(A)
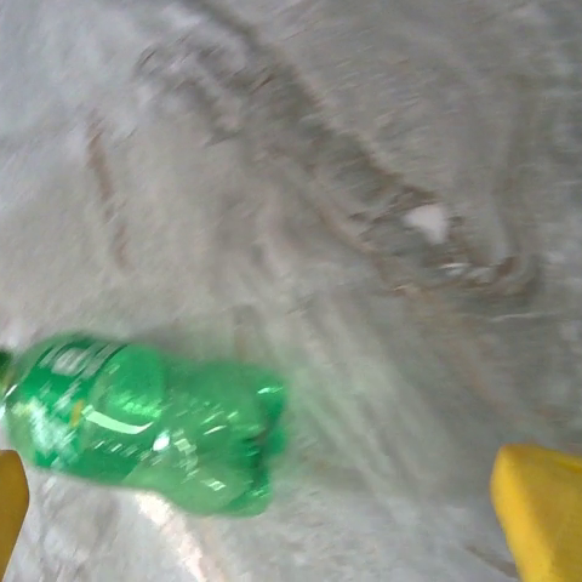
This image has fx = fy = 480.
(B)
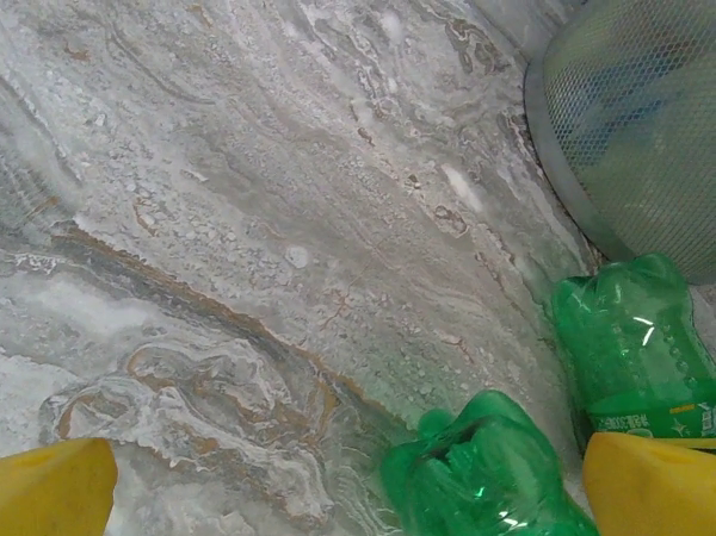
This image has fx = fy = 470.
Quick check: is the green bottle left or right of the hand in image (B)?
right
